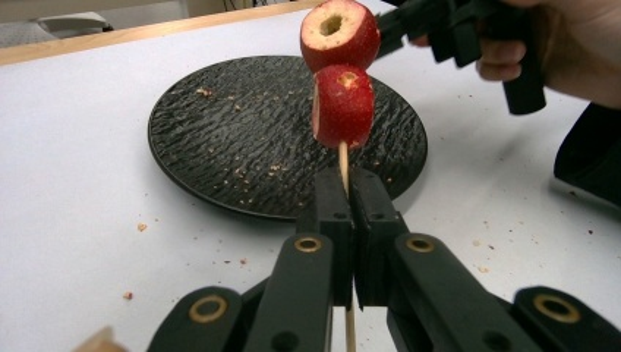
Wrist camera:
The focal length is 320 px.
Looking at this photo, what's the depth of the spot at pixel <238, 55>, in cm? 36 cm
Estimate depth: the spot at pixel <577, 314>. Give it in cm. 5 cm
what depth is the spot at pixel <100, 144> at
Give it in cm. 23 cm
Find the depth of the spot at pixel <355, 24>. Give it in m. 0.10 m
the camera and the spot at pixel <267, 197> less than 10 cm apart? No
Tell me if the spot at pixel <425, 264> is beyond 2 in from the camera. Yes
